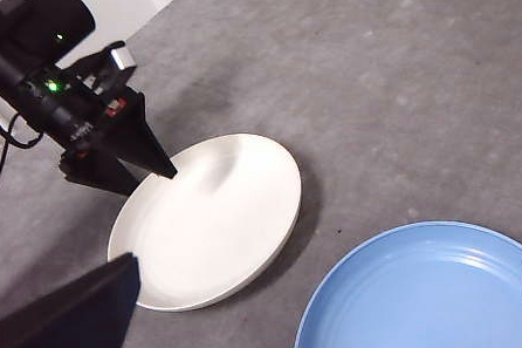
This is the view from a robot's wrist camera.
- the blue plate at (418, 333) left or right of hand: Right.
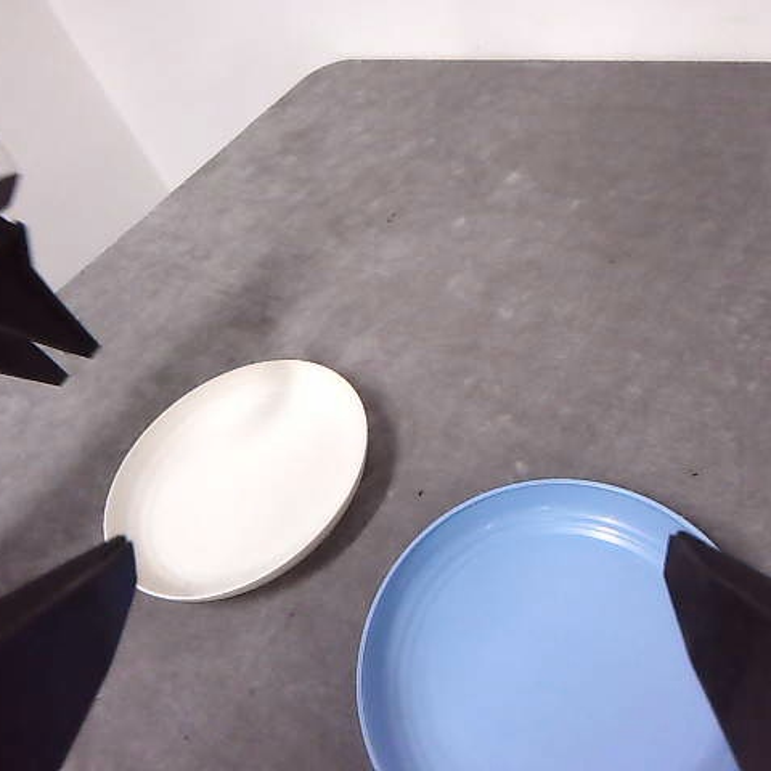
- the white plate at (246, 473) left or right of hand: Left.
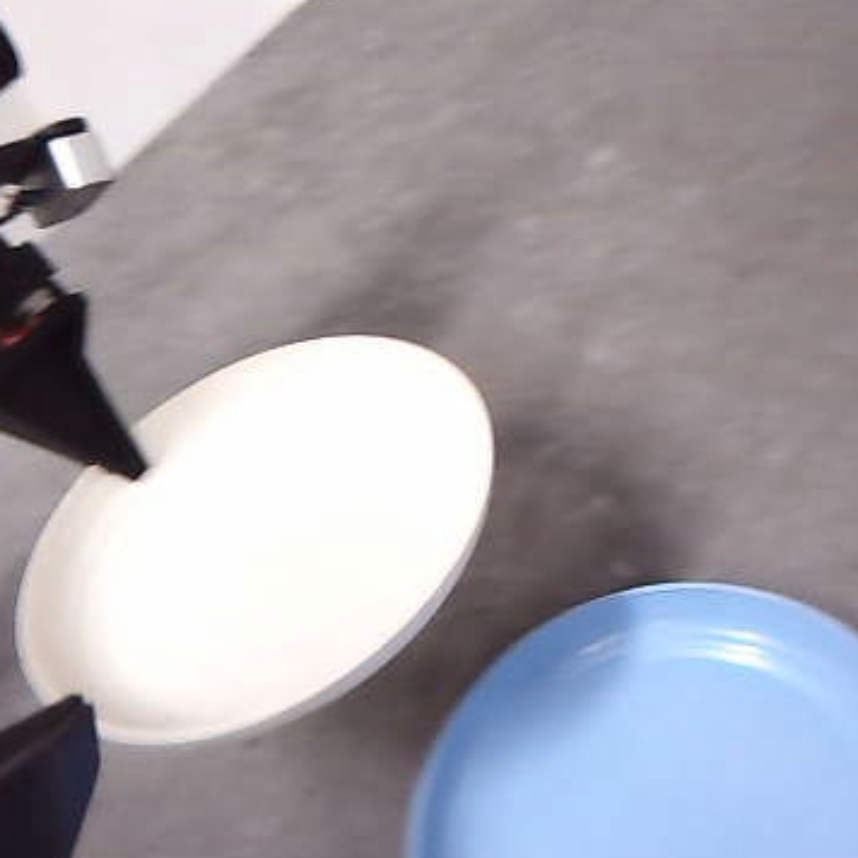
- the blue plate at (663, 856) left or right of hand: Right.
